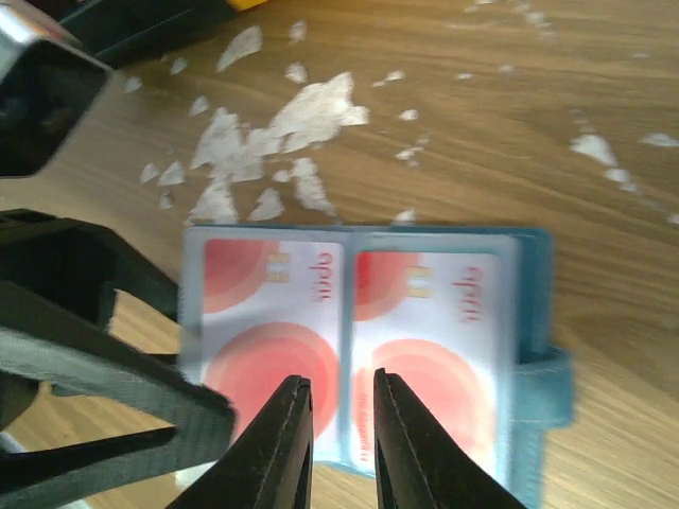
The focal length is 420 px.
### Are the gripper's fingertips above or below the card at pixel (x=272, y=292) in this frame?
below

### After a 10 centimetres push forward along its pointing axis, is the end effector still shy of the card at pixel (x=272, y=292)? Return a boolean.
false

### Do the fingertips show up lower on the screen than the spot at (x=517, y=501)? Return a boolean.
false

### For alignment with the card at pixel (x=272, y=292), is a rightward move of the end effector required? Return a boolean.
false

